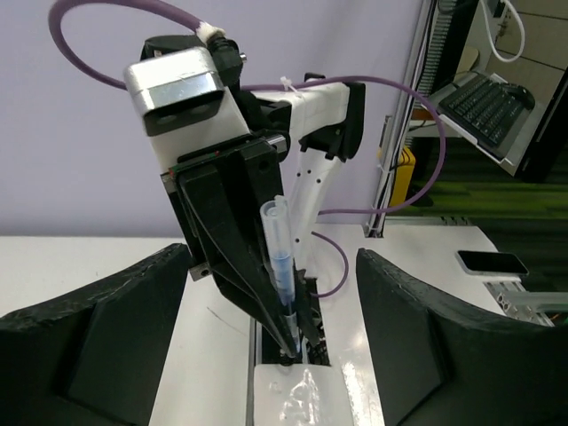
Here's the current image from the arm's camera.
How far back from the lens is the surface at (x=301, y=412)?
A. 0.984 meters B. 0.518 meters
B. 0.518 meters
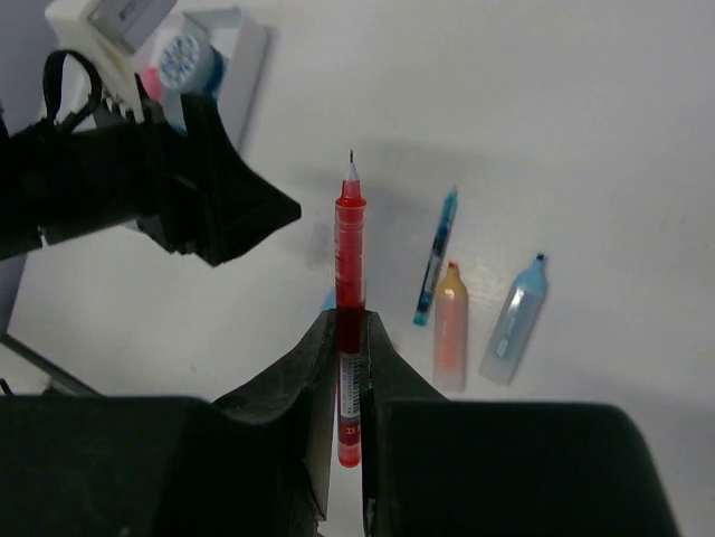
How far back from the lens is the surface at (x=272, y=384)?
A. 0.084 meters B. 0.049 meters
A. 0.084 meters
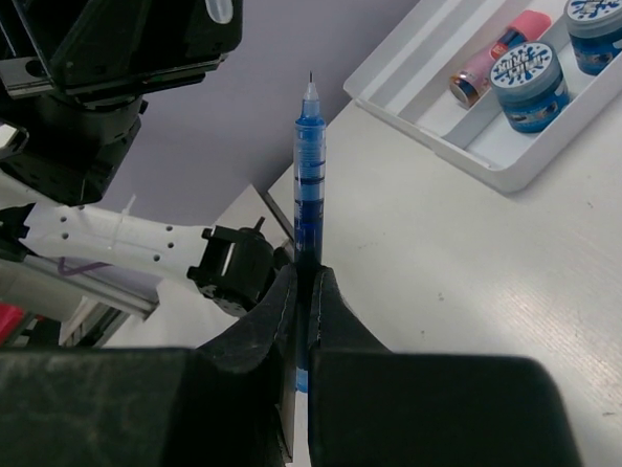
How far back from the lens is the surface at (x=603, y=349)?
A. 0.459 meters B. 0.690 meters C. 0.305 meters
C. 0.305 meters
